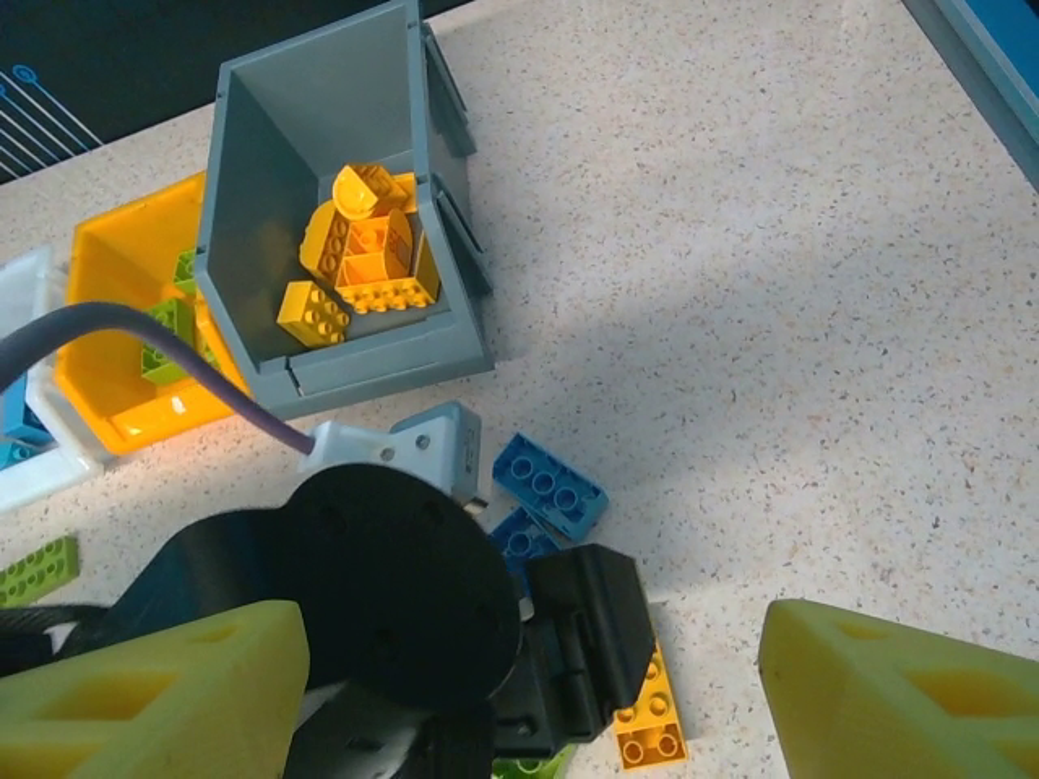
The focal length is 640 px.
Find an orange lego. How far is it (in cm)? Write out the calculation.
Position in the image: (312, 317)
Endpoints: (294, 334), (329, 297)
Apparent size = √((329 - 294)² + (334 - 297)²) = 51 px
Actual size ≈ 3.5 cm
Distance = focal length × actual size / apparent size = 640 × 3.5 / 51 = 43.9 cm
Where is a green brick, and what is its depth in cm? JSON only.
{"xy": [49, 568], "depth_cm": 44.1}
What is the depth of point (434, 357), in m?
0.382
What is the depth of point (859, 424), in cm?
34.6
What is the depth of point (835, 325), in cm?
37.2
